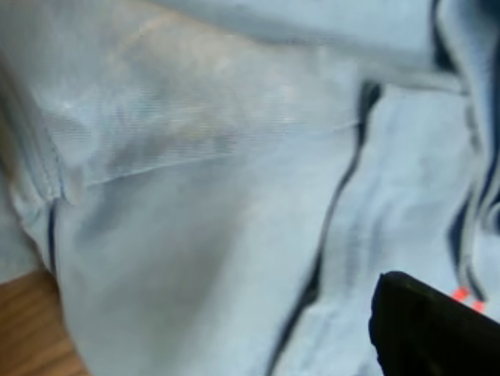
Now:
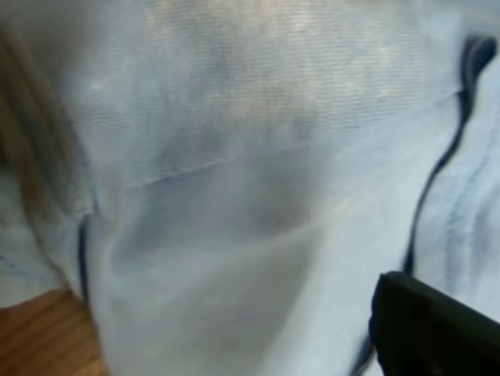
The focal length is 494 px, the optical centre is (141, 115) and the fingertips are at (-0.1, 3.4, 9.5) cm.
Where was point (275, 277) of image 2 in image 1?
[204, 262]
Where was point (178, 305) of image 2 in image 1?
[127, 280]
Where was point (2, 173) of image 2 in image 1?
out of view
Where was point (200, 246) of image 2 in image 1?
[143, 233]
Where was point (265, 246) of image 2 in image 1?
[194, 235]
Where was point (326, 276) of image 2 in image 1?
[247, 265]
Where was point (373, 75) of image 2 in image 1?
[277, 106]
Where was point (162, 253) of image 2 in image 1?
[114, 237]
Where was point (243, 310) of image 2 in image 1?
[176, 290]
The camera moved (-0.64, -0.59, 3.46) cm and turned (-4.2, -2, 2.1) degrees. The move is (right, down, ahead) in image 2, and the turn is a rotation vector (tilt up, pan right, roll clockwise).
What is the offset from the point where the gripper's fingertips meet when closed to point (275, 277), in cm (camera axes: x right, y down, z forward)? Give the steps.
In image 1: (204, 262)
Lens distortion: small
With the camera's turn undone = (204, 262) rotated by (4.2, 2, -2.1) degrees = (225, 221)
Shift in y = 221 - 277 = -56 px
Pixels from centre = 221 - 115 = 106 px
Depth = (focal length · move down - pixels from centre · move ahead) / shift = (494 · (-0.59) - 106 · 3.46) / (-56) = (-291.46 - 366.76) / (-56) = -658.22 / (-56) = 11.8 cm
Right of the camera = (x - centre x) · depth / focal length = (275 - 141) · 11.8 / 494 = 3.2 cm
Down from the camera = (y - centre y) · depth / focal length = (277 - 115) · 11.8 / 494 = 3.9 cm
From the fingertips = (right, down, depth) - fingertips = (3.2, 3.9, 11.8) - (-0.1, 3.4, 9.5) = (3.3, 0.5, 2.3) cm
Is that point where the fingertips would close? no
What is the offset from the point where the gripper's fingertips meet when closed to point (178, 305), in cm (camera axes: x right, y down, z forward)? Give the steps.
In image 1: (127, 280)
Lens distortion: small
With the camera's turn undone = (127, 280) rotated by (4.2, 2, -2.1) degrees = (150, 241)
Shift in y = 241 - 305 = -64 px
Pixels from centre = 241 - 115 = 126 px
Depth = (focal length · move down - pixels from centre · move ahead) / shift = (494 · (-0.59) - 126 · 3.46) / (-64) = (-291.46 - 435.96) / (-64) = -727.42 / (-64) = 11.4 cm
Right of the camera = (x - centre x) · depth / focal length = (178 - 141) · 11.4 / 494 = 0.9 cm
Down from the camera = (y - centre y) · depth / focal length = (305 - 115) · 11.4 / 494 = 4.4 cm
From the fingertips = (right, down, depth) - fingertips = (0.9, 4.4, 11.4) - (-0.1, 3.4, 9.5) = (1.0, 1.0, 1.9) cm
Is that point where the fingertips would close? maybe
